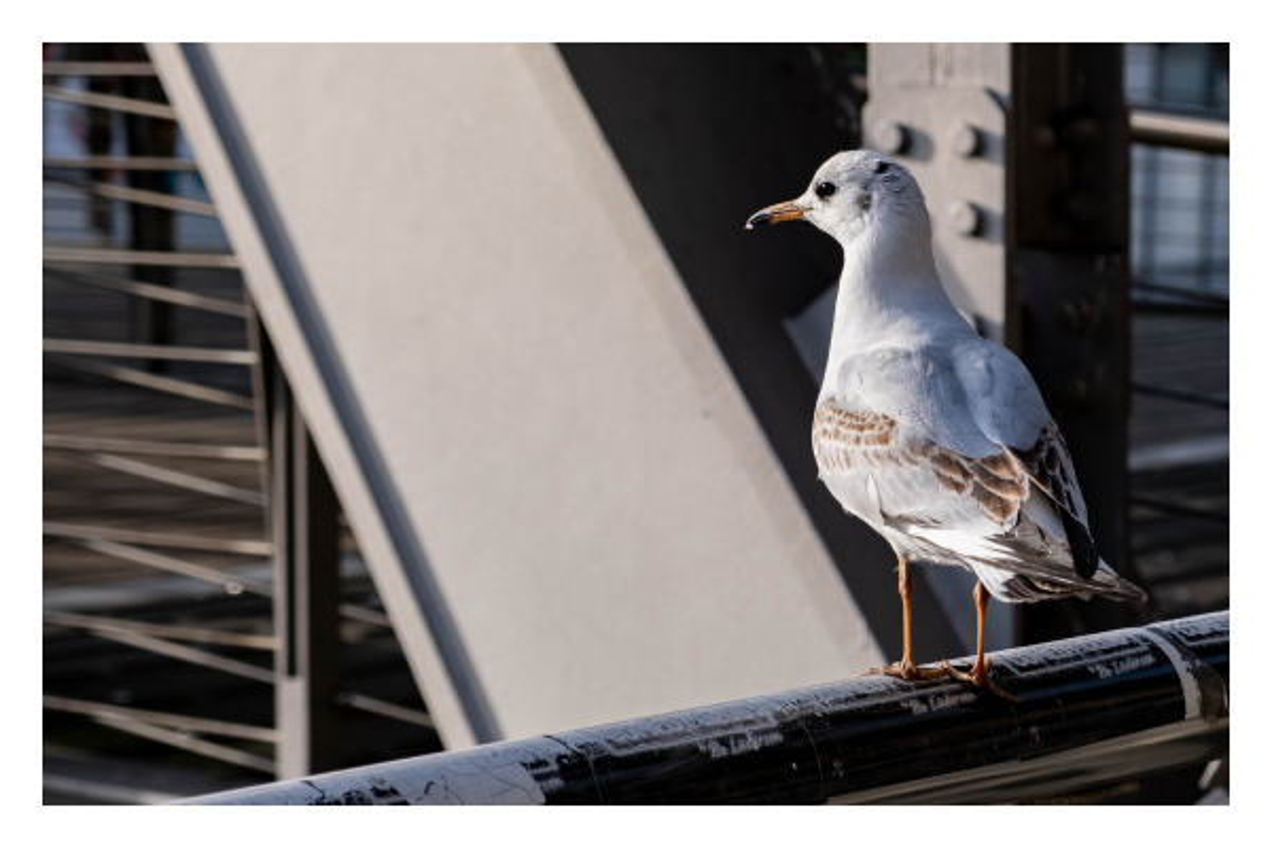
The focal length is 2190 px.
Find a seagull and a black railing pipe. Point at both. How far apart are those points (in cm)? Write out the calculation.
Seagull: pixel (938, 418), depth ≈ 119.9 cm
Black railing pipe: pixel (857, 740), depth ≈ 110.3 cm
Offset across the image ≈ 17.1 cm
Depth offset = 119.9 - 110.3 = 9.6 cm
Straight-line distance = sqrt(offset across the image^2 + depth offset^2) = sqrt(17.1^2 + 9.6^2) = 19.6 cm
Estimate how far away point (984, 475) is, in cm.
117.2
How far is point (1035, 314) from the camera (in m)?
1.775
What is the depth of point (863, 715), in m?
1.116
